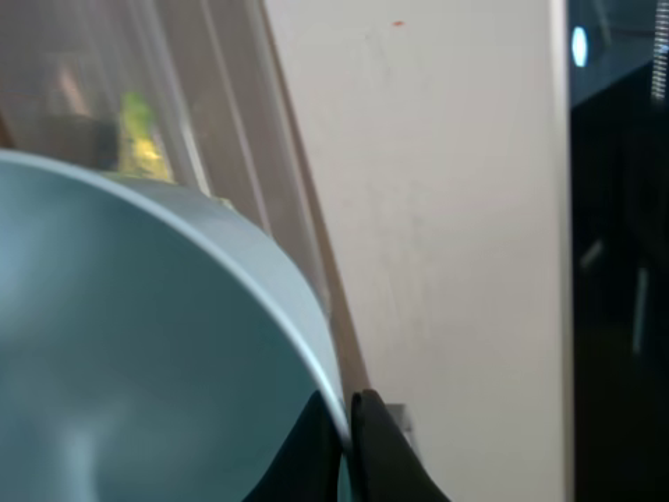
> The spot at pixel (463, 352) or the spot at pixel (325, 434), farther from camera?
the spot at pixel (463, 352)
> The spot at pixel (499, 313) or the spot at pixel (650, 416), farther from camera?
the spot at pixel (650, 416)
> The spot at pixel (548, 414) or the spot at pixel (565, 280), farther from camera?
the spot at pixel (548, 414)
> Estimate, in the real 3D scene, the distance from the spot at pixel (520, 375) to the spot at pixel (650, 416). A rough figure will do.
311 millimetres
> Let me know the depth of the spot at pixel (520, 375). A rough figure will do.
826 millimetres
